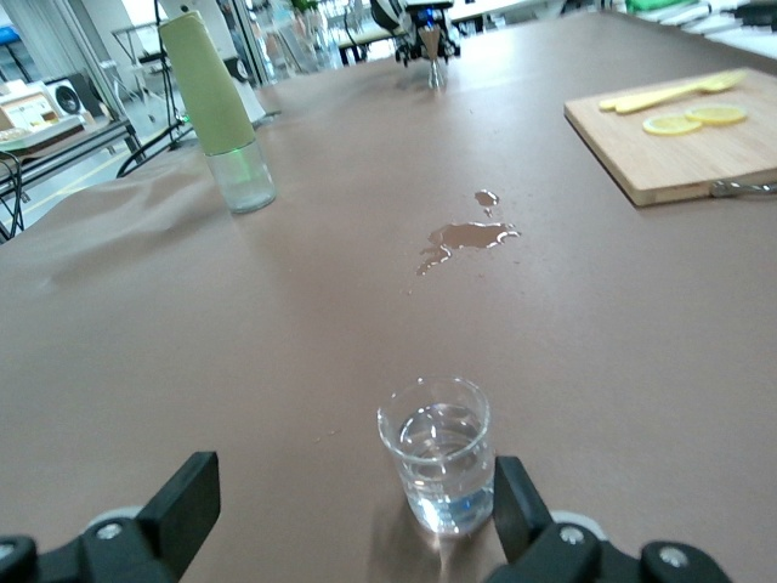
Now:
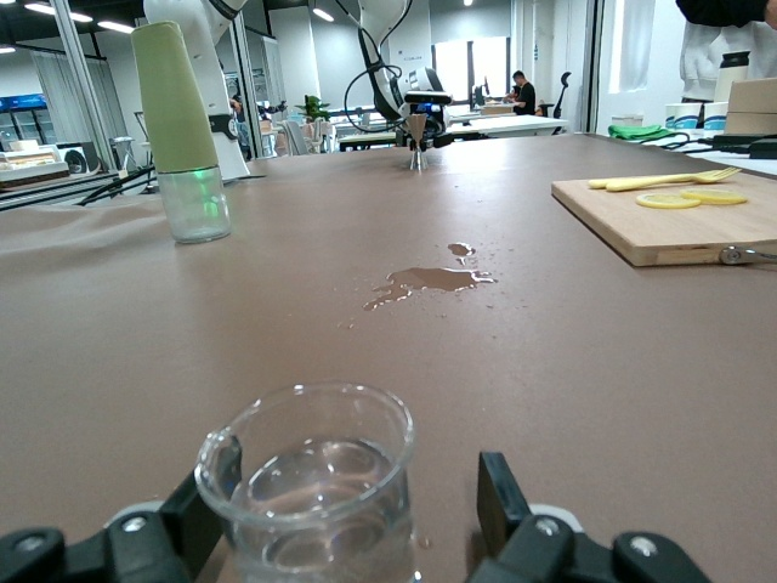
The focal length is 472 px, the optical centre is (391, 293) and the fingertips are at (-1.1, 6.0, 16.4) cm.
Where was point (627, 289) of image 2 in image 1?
[630, 234]
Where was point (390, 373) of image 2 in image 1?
[448, 334]
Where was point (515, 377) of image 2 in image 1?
[542, 331]
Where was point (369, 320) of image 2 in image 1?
[423, 284]
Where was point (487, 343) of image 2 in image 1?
[518, 299]
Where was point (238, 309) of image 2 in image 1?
[315, 283]
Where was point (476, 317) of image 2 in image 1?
[507, 274]
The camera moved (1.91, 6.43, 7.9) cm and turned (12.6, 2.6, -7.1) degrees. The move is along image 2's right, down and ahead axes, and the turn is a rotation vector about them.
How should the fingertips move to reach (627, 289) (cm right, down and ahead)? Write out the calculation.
Match in image 1: (630, 234)
Lens distortion: small
Without the rotation = (630, 234) rotated by (-12.6, -2.6, 7.1) degrees = (603, 366)
Parallax in y = 366 - 289 = 77 px
Pixels from centre = 366 - 293 = 73 px
Depth = (focal length * move down - pixels from centre * move ahead) / parallax = (472 * 6.43 - 73 * 7.9) / 77 = (3034.96 - 576.7) / 77 = 2458.26 / 77 = 31.9 cm
Right of the camera = (x - centre x) * depth / focal length = (627 - 391) * 31.9 / 472 = 15.9 cm
Down from the camera = (y - centre y) * depth / focal length = (289 - 293) * 31.9 / 472 = -0.3 cm
Offset = (right, down, depth) - fingertips = (15.9, -0.3, 31.9) - (-1.1, 6.0, 16.4) = (17.0, -6.3, 15.5) cm
Would closing now pinch that exact spot? no
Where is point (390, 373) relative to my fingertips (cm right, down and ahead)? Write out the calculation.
Match in image 1: (448, 334)
Lens distortion: small
Without the rotation = (448, 334) rotated by (-12.6, -2.6, 7.1) degrees = (416, 448)
Parallax in y = 448 - 373 = 75 px
Pixels from centre = 448 - 293 = 155 px
Depth = (focal length * move down - pixels from centre * move ahead) / parallax = (472 * 6.43 - 155 * 7.9) / 75 = (3034.96 - 1224.5) / 75 = 1810.46 / 75 = 24.1 cm
Right of the camera = (x - centre x) * depth / focal length = (390 - 391) * 24.1 / 472 = -0.1 cm
Down from the camera = (y - centre y) * depth / focal length = (373 - 293) * 24.1 / 472 = 4.1 cm
Offset = (right, down, depth) - fingertips = (-0.1, 4.1, 24.1) - (-1.1, 6.0, 16.4) = (1.0, -1.9, 7.7) cm
Would closing now pinch that exact spot? no
